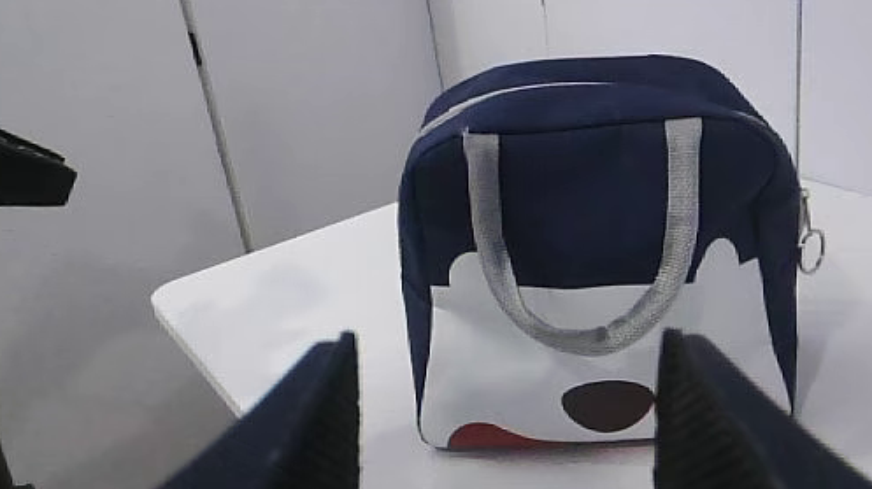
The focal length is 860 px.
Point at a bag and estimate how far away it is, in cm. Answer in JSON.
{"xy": [595, 205], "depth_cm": 46.8}
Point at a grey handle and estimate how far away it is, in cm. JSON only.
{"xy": [634, 325], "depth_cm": 44.5}
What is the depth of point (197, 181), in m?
1.20
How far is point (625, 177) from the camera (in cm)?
46.4
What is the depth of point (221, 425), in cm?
132.4
